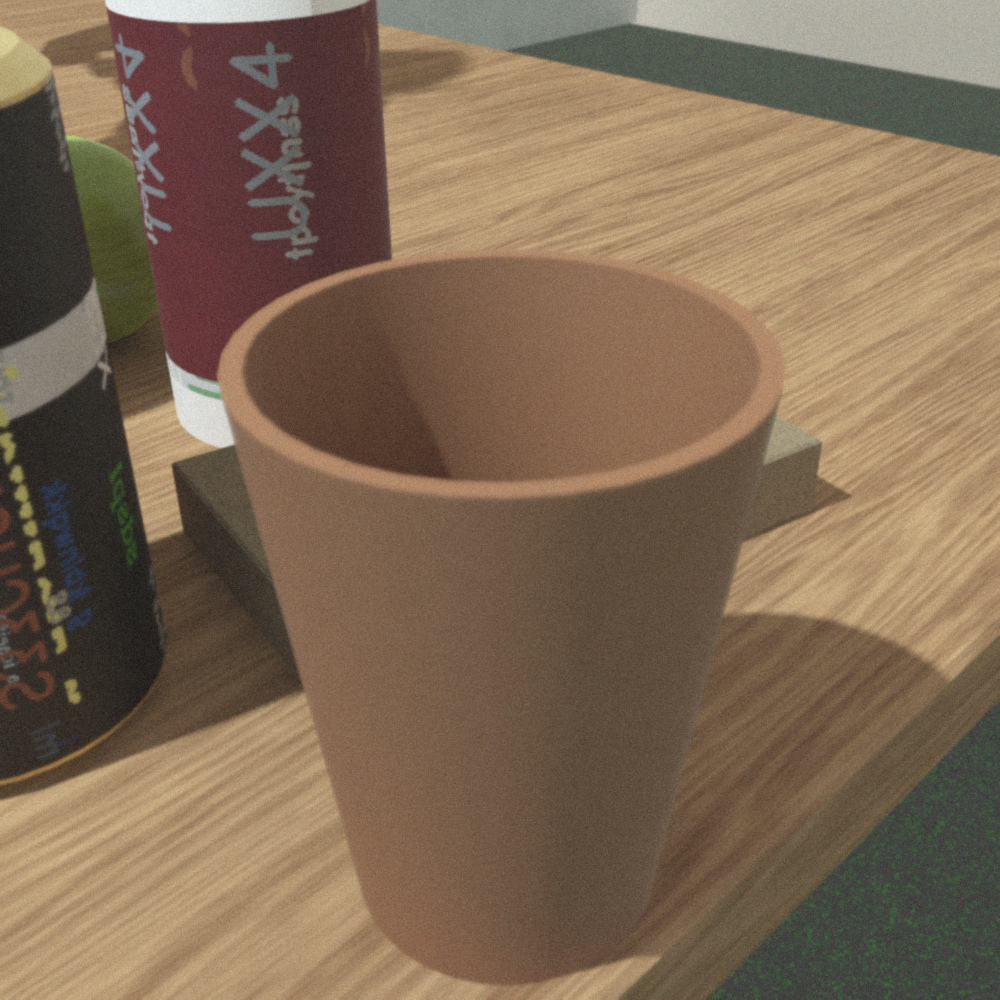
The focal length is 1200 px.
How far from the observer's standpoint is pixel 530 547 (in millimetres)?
128

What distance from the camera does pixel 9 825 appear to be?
0.692 feet

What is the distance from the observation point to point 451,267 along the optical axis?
0.181 metres

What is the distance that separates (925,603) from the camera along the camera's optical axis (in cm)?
26.2

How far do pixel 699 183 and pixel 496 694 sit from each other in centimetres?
41.0

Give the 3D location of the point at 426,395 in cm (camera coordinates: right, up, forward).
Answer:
(-1.2, 1.6, 18.8)

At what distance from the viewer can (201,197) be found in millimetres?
284

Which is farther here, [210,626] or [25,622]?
[210,626]

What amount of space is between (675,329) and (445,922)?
0.303 feet

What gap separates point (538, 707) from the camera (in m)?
0.144

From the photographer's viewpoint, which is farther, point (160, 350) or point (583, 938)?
point (160, 350)

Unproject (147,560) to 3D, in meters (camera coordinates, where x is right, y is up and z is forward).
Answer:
(-0.068, -0.012, 0.231)

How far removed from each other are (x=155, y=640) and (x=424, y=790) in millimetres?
98

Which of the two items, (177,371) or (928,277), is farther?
(928,277)

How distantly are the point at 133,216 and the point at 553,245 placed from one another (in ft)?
0.535

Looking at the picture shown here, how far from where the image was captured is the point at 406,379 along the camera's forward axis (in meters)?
0.185

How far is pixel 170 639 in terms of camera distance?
0.254m
